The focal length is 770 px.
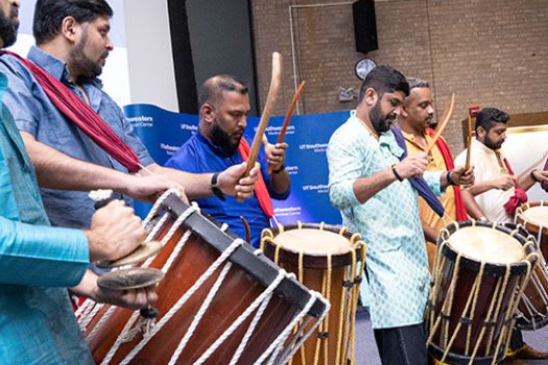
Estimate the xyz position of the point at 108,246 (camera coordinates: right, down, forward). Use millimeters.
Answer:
(-251, 97, 1164)

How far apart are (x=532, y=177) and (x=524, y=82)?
17.8 ft

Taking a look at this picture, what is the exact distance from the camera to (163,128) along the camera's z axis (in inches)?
227

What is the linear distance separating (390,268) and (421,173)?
0.45 meters

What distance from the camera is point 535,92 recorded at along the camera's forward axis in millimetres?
10943

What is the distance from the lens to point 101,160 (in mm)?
2048

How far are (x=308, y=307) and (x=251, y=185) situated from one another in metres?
0.62

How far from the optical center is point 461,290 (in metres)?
3.21

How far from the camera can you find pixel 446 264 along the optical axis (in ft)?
10.7

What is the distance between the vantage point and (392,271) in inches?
128

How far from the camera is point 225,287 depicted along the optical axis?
1.42m

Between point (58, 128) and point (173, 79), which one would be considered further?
point (173, 79)

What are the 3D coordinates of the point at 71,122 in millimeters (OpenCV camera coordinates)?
(-516, -153, 1947)

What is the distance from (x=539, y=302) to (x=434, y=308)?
4.10ft

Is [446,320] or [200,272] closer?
[200,272]

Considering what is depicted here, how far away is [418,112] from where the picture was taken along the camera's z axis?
4218 millimetres

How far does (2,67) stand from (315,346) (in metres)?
1.56

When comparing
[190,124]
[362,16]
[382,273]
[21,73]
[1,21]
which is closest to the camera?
[1,21]

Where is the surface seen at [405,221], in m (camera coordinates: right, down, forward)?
(0.55, 0.16, 3.30)

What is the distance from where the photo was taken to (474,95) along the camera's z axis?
1081cm

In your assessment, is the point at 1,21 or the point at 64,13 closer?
the point at 1,21

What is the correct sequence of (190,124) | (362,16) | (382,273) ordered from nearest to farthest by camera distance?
(382,273), (190,124), (362,16)

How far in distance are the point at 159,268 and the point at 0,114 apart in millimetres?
414
